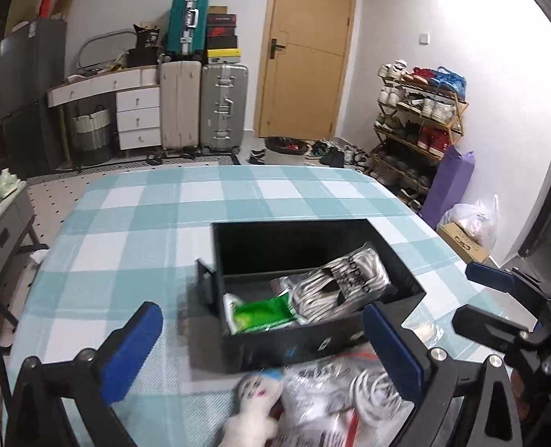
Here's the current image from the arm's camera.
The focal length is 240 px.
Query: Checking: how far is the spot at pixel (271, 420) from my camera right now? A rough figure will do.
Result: 0.12 m.
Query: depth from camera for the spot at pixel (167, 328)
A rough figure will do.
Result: 0.19 m.
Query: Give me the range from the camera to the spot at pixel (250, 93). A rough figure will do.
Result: 2.06 m.
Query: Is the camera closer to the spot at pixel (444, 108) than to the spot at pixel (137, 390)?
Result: No.
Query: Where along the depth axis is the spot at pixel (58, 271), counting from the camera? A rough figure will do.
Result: 0.21 m.
